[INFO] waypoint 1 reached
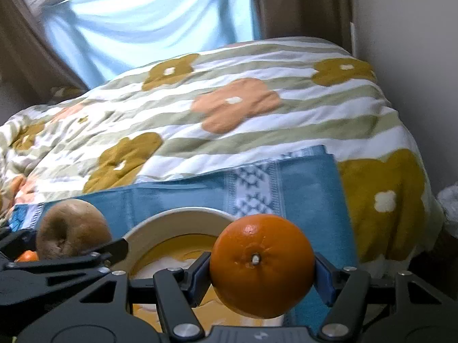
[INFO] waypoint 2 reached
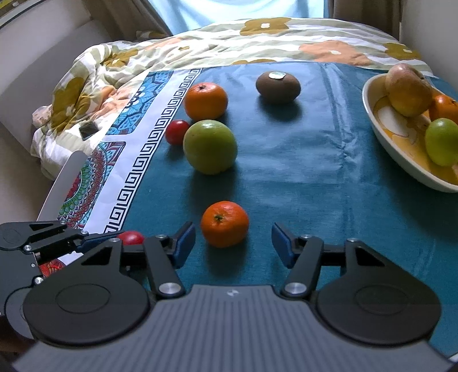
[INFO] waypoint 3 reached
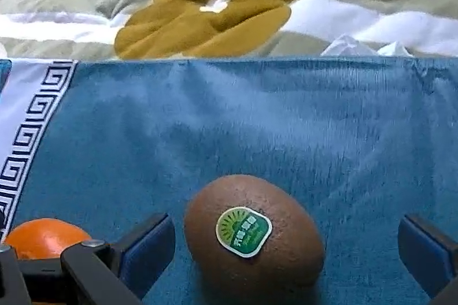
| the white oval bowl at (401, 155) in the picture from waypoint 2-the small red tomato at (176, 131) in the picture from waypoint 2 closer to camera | the white oval bowl |
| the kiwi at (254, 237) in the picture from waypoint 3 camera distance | 16 centimetres |
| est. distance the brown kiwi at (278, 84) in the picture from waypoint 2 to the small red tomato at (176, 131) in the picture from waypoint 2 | 14 centimetres |
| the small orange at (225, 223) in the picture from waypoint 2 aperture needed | 4 centimetres |
